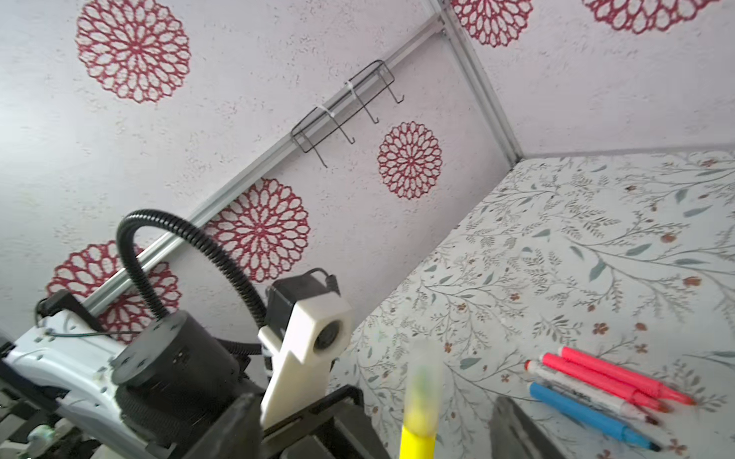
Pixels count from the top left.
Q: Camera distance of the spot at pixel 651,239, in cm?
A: 43.0cm
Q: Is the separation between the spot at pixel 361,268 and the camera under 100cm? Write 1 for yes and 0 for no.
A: 1
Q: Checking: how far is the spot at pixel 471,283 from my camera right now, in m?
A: 0.591m
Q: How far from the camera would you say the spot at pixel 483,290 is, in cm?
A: 55.9cm
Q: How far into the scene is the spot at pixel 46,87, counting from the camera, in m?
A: 0.552m
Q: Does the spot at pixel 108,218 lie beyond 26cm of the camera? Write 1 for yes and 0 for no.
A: 1
